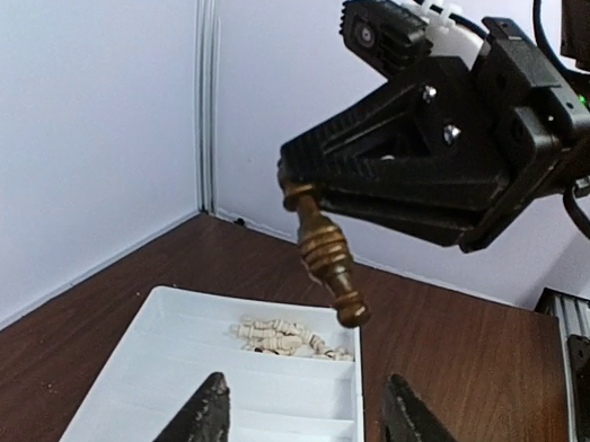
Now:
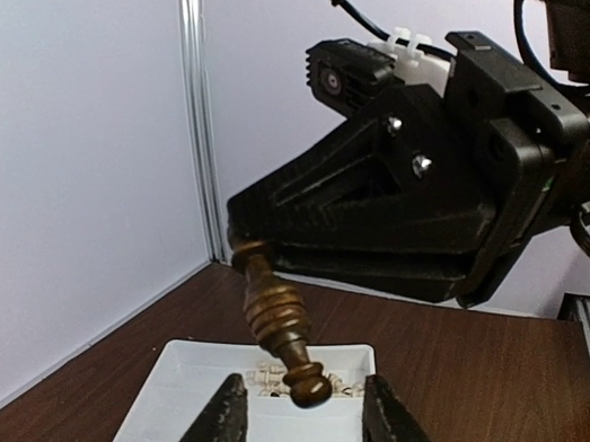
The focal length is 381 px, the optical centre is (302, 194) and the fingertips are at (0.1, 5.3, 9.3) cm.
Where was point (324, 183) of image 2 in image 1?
[363, 135]
